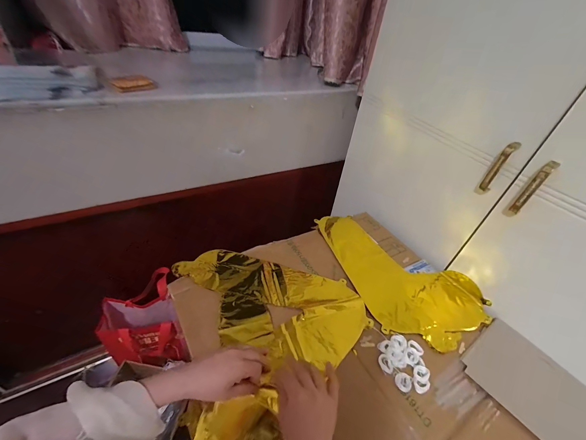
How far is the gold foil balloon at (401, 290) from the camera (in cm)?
64.0
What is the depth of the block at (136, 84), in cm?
64.9
